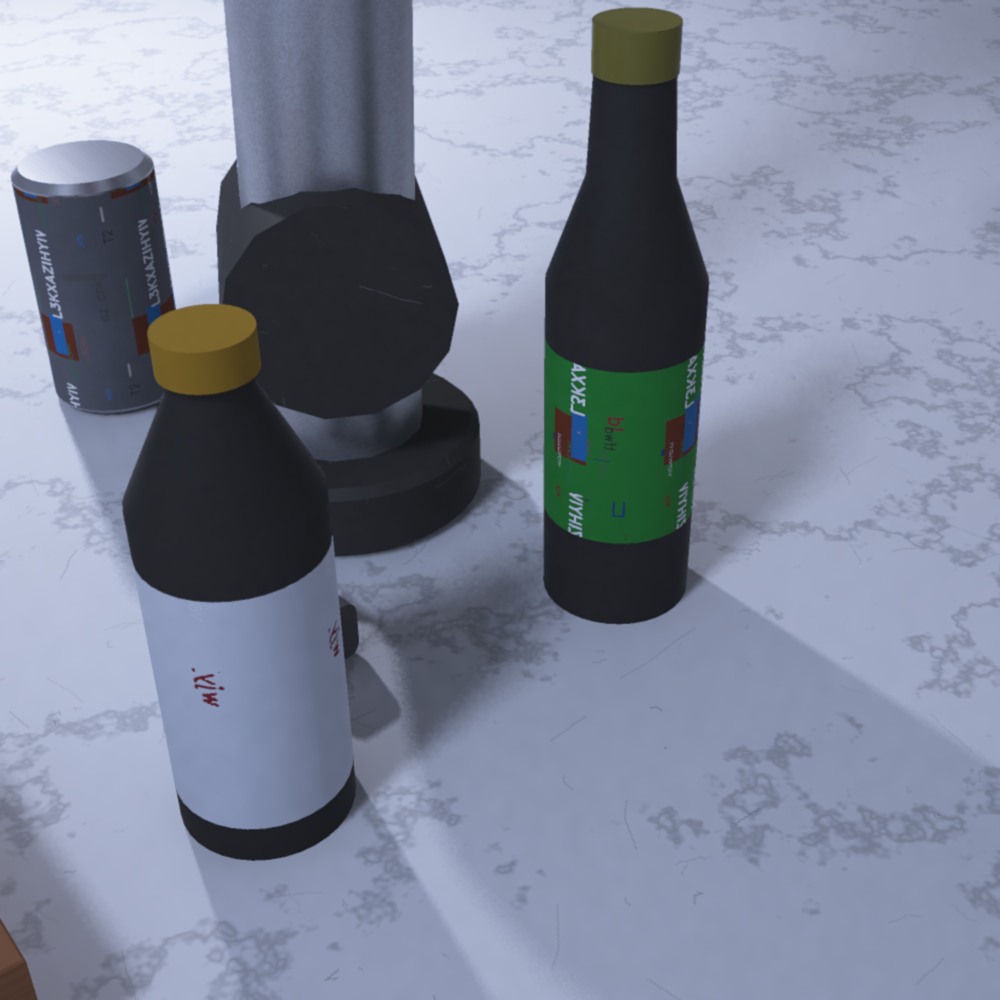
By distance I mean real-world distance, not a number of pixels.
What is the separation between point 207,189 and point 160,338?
0.61 meters

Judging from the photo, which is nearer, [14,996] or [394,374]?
[14,996]

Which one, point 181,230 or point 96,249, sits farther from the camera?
point 181,230

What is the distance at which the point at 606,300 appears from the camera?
19.63 inches

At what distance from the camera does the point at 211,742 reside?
446 mm

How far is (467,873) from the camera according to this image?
468 mm

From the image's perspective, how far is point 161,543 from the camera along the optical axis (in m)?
0.41

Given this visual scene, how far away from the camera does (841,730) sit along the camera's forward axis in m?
0.52

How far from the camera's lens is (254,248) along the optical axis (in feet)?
1.77

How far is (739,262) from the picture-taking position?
2.828 ft

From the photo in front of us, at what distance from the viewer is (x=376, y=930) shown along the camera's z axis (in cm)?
45.0

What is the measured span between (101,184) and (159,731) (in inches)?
10.59

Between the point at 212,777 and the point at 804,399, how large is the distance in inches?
15.35

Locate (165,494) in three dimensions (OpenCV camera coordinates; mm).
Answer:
(-95, -2, 405)

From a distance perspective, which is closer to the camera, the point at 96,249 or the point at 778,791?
the point at 778,791

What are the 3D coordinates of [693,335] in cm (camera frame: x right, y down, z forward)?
(7.0, -5.9, 51.5)

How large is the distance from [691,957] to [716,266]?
50.9 cm
